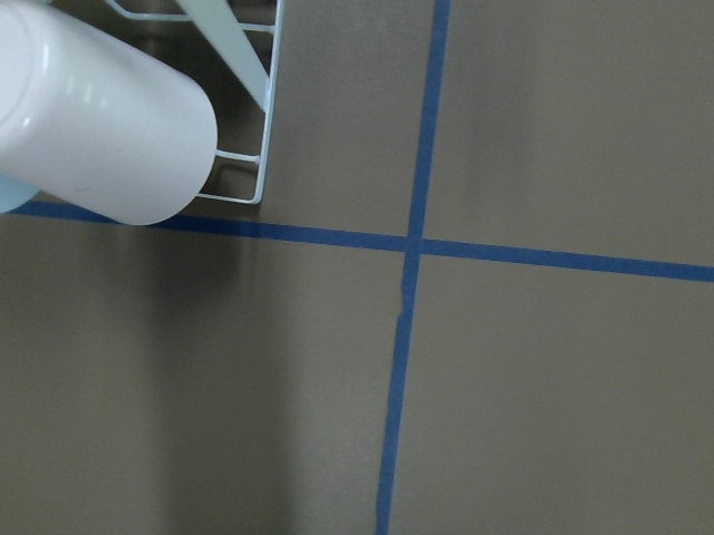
**Question:** What depth does the camera see the cream cup at?
**Answer:** I'd say 18 cm.

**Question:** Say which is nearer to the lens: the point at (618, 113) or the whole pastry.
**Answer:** I can't spot any whole pastry.

**Question:** i need the depth for the point at (315, 501)
**Answer:** Around 34 cm.

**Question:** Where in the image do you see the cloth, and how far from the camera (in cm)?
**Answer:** I can't tell, because I don't see any cloth.

**Question:** depth from camera for the point at (37, 426)
**Answer:** It's 34 cm away.

